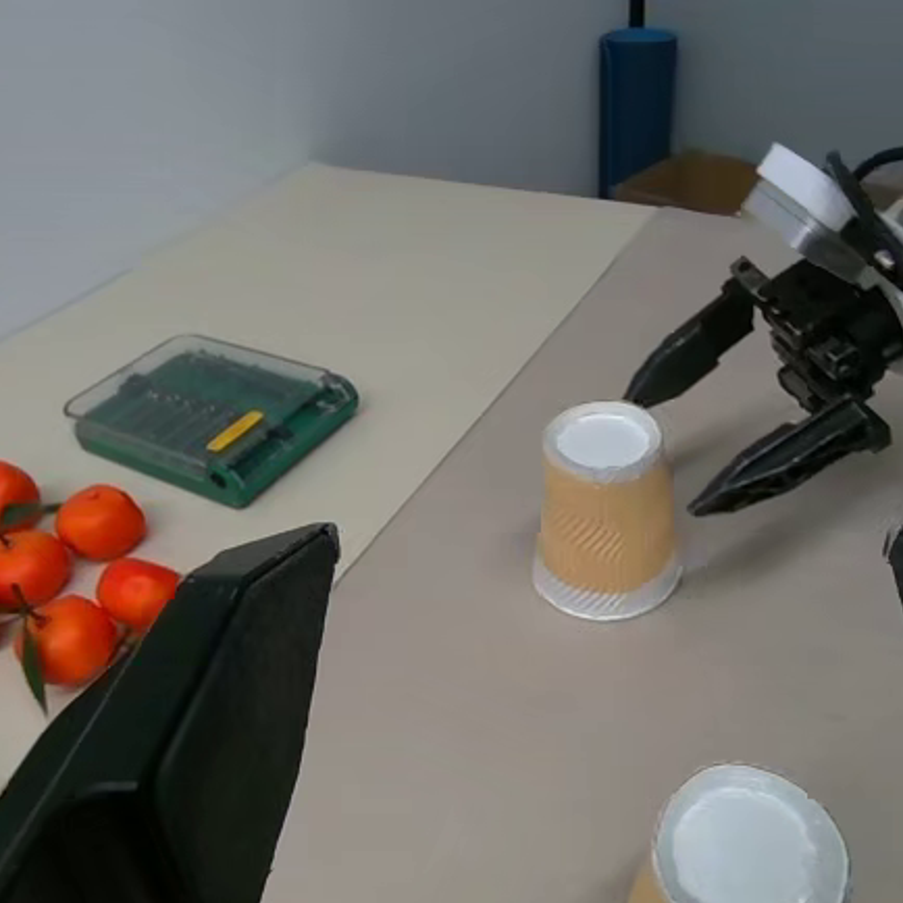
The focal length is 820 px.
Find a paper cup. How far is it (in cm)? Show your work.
Location: (608, 560)
Edges: (607, 402), (607, 618)
Apparent size = 618 − 402 = 216 px
Physical size ≈ 10.0 cm
Depth = focal length × physical size / apparent size = 820 × 10.0 / 216 = 38.0 cm
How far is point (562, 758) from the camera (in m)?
0.322
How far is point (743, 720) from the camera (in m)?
0.332
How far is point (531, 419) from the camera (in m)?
0.507
